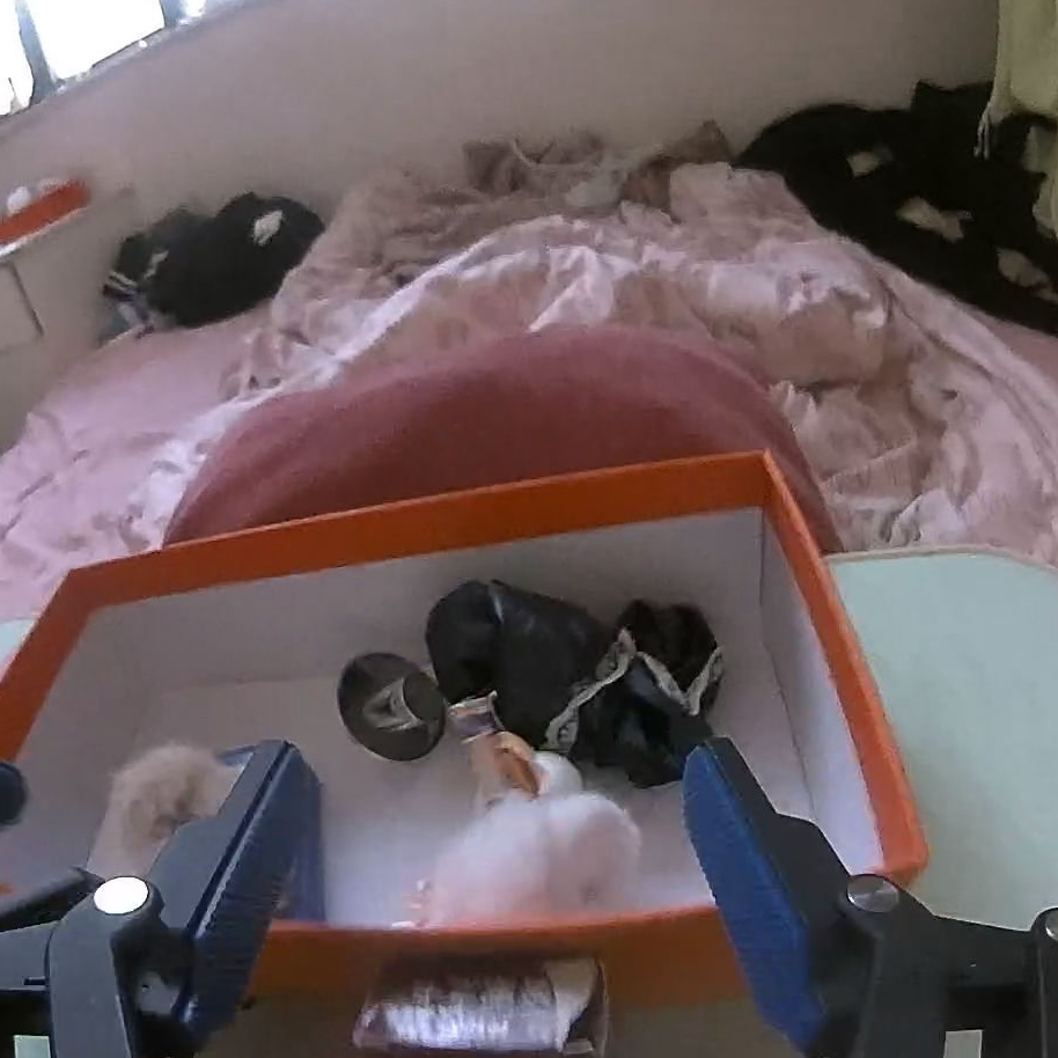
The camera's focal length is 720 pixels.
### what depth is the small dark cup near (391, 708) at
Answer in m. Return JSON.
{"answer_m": 0.211}

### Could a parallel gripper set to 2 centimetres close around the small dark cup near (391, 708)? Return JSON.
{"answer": false}

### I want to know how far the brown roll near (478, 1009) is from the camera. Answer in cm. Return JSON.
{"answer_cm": 10.0}

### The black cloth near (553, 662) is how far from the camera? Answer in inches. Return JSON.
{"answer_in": 7.2}

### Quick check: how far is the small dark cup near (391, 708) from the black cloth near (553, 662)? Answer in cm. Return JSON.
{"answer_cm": 5.6}

